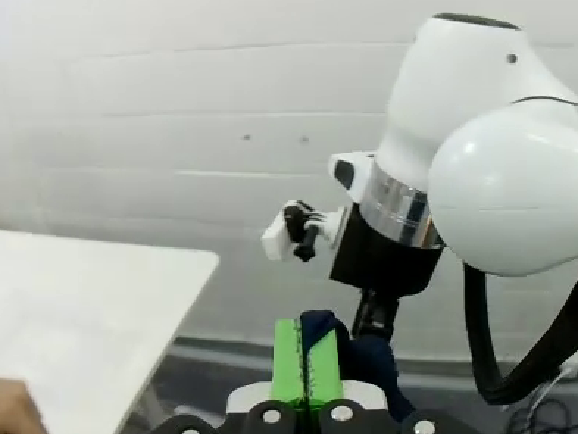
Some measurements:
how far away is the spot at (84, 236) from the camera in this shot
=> roughly 2.03 m
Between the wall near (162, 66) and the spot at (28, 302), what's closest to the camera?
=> the spot at (28, 302)
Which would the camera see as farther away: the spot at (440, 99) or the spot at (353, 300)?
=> the spot at (353, 300)
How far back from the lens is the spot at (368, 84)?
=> roughly 1.38 m
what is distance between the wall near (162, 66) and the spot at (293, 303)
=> roughly 0.94 m
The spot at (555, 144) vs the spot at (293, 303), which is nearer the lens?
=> the spot at (555, 144)
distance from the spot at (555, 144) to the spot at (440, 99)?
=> roughly 0.12 m
